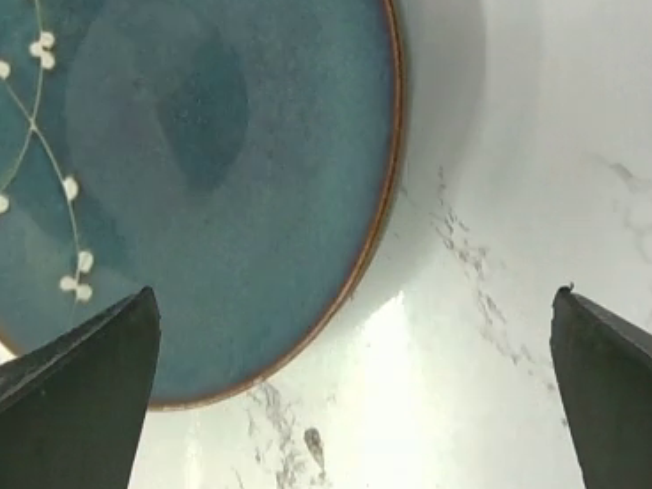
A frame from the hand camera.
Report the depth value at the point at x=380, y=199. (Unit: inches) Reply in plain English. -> 8.1 in or so.
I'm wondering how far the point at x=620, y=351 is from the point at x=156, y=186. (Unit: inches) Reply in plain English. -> About 7.7 in apart.
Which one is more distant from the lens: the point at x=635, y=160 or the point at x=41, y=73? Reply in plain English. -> Looks like the point at x=41, y=73.
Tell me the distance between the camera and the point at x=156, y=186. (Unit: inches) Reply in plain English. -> Looks like 10.5 in.
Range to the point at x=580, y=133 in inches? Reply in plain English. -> Maybe 8.5 in.
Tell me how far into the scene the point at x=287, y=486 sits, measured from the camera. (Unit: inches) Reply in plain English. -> That's 10.9 in.
